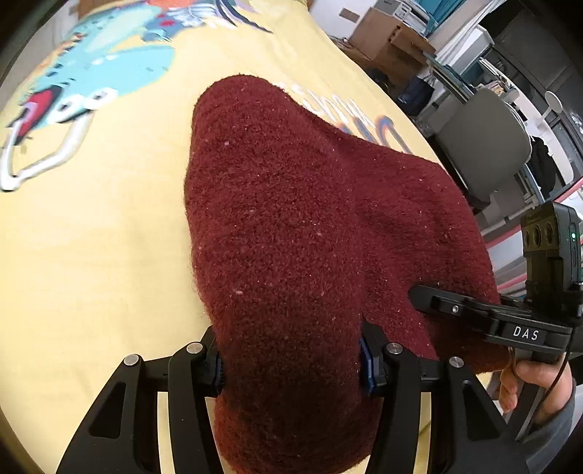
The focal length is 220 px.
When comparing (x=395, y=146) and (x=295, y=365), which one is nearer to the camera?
(x=295, y=365)

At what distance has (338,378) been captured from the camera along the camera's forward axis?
0.068 metres

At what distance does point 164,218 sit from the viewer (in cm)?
18.6

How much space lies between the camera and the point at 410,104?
1.247m

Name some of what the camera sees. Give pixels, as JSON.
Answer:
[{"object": "grey chair", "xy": [485, 145]}, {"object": "yellow bedspread", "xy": [91, 236]}, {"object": "folded sweater", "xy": [310, 218]}]

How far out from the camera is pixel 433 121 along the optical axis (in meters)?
1.240

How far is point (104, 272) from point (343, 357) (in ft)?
0.667

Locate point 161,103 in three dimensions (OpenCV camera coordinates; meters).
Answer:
(-0.193, -0.208, 0.237)

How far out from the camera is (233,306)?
0.071m

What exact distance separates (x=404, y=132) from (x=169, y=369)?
61.0 centimetres

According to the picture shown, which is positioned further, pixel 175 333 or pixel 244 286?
pixel 175 333

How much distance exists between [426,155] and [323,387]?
1.924 feet

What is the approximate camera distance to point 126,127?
8.01 inches

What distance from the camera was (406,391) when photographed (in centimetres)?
4.9

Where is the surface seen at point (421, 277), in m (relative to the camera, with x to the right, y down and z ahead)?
(0.092, 0.023, 0.141)

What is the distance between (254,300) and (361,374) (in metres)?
0.050

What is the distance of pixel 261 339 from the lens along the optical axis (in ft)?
0.218

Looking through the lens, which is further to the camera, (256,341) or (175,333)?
(175,333)
